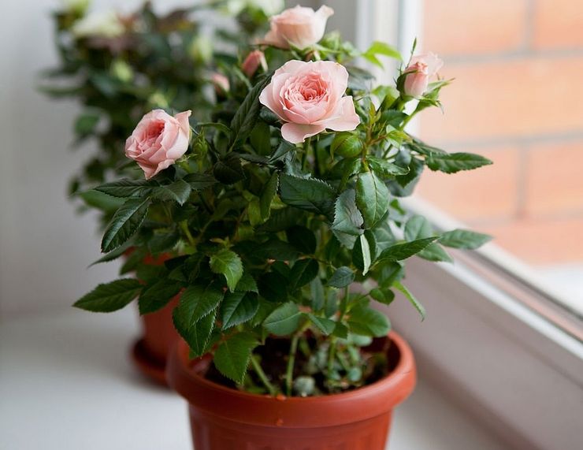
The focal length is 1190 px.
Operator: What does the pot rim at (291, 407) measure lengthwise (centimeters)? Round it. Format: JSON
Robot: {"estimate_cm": 13}
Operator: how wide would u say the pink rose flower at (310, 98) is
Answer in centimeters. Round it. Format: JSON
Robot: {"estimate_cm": 5}
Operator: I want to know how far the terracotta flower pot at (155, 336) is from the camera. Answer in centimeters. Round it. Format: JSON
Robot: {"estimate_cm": 90}
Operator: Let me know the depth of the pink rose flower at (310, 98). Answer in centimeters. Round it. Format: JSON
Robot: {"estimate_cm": 59}
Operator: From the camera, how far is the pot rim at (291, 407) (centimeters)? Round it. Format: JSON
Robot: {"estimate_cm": 64}
